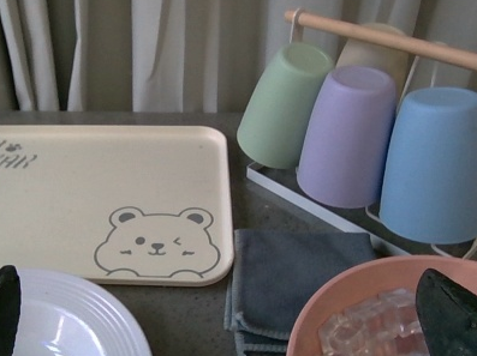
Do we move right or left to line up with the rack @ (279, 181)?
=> Right!
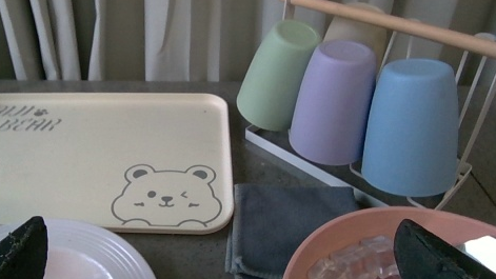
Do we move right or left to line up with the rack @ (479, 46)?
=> Right!
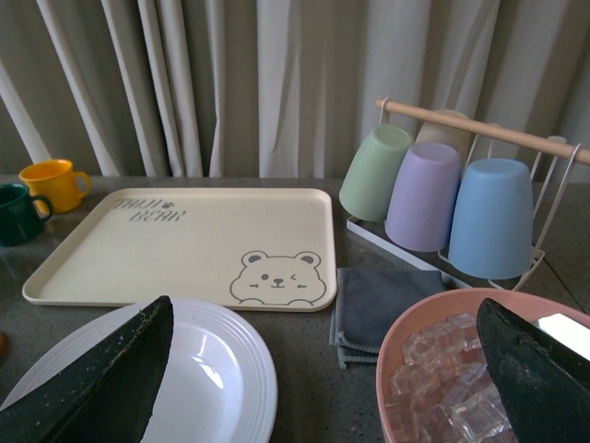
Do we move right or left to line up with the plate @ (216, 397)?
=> Left!
